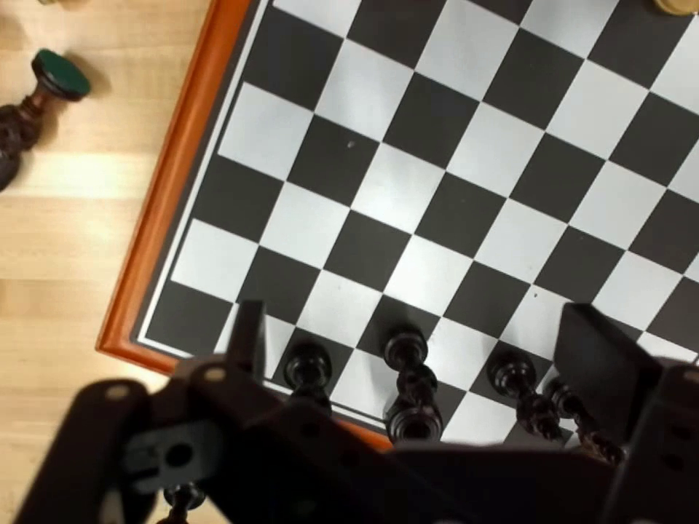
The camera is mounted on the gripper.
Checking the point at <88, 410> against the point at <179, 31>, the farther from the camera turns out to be the point at <179, 31>.
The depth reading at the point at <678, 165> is 305 mm.
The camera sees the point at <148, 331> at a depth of 316 mm.
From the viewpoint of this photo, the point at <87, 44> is 283 mm away.
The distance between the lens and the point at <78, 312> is 331 mm.
